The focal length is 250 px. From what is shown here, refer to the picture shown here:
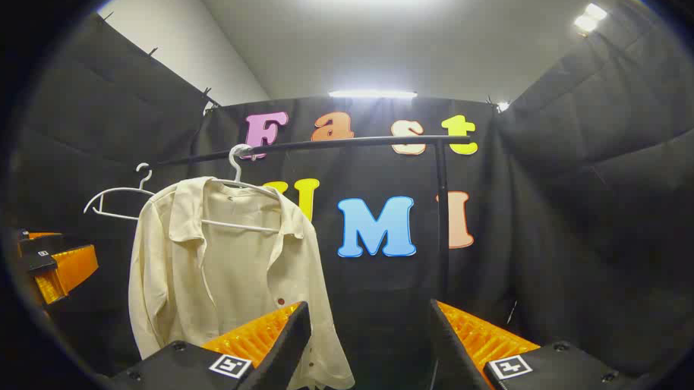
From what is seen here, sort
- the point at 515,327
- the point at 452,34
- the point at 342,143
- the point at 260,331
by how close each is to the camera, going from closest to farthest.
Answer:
the point at 260,331 < the point at 342,143 < the point at 515,327 < the point at 452,34

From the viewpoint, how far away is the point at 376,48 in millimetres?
2157

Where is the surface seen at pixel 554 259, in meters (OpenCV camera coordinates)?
(0.761, 0.267, 0.627)

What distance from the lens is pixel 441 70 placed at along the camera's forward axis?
2331mm

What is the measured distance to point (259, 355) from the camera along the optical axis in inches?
3.20

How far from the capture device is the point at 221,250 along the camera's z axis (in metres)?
0.432

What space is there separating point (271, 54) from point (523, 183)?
275.8 cm

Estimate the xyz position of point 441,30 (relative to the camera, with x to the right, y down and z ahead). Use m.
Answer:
(0.871, -1.875, 1.756)

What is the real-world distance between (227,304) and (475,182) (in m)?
1.140

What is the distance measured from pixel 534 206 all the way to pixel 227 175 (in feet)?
4.922

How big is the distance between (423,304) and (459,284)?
19.6 centimetres

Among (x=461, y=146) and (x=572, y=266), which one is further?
(x=461, y=146)

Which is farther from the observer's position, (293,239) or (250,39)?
(250,39)

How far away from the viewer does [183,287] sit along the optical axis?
345 mm

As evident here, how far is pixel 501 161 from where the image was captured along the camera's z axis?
102.8cm

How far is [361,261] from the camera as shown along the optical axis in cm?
102.5

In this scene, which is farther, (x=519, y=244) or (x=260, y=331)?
(x=519, y=244)

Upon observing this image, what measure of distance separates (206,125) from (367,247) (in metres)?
1.290

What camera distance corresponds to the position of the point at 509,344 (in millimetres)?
73

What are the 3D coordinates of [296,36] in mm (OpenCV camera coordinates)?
(-573, -1848, 1979)

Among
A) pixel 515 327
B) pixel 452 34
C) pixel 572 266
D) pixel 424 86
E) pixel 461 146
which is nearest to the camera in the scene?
pixel 572 266

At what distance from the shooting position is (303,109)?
1304 mm

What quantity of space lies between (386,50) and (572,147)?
228.4 cm
